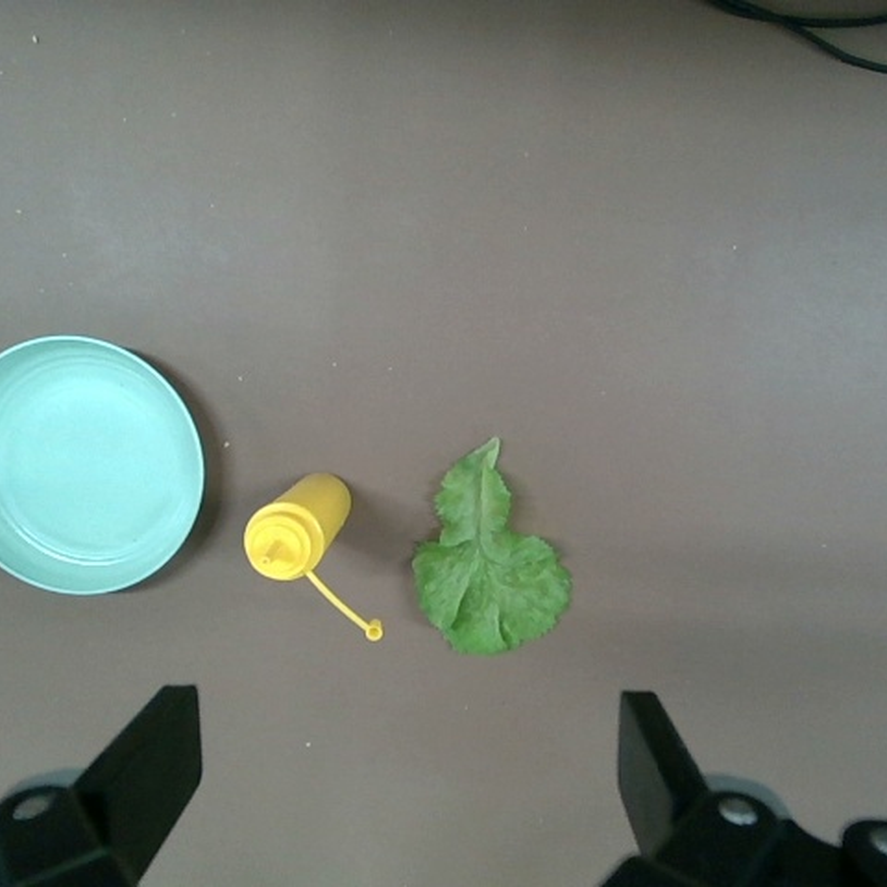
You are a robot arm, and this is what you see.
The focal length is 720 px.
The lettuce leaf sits 16 inches from the gripper's fingertips.
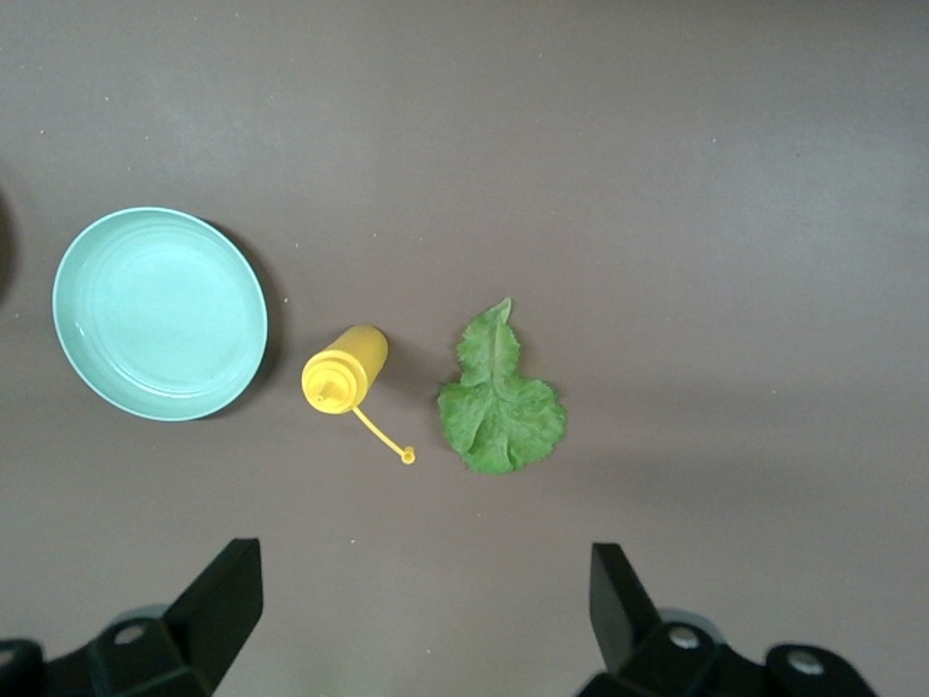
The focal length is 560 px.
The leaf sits 15 inches from the gripper's fingertips.
